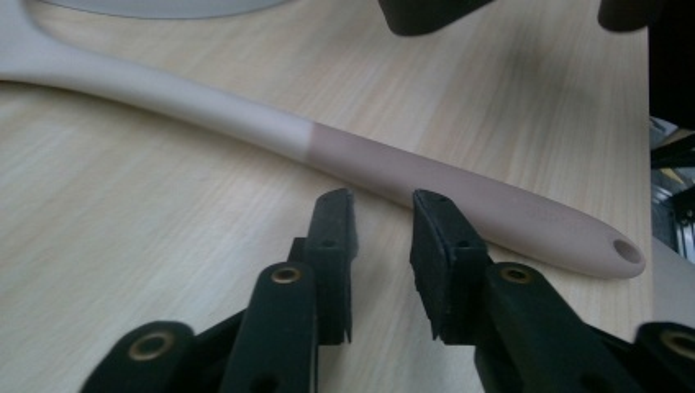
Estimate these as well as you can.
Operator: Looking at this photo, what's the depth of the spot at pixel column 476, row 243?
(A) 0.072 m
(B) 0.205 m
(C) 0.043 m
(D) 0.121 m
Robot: A
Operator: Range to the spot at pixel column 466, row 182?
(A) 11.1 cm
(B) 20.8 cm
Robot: A
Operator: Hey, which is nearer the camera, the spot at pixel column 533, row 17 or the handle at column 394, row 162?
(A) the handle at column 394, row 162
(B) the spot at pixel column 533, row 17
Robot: A
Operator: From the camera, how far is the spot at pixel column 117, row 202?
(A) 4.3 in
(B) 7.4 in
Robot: A
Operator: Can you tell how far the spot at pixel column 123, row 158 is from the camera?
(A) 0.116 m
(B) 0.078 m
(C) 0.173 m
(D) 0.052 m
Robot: A
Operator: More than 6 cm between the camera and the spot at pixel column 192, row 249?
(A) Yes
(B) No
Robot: A
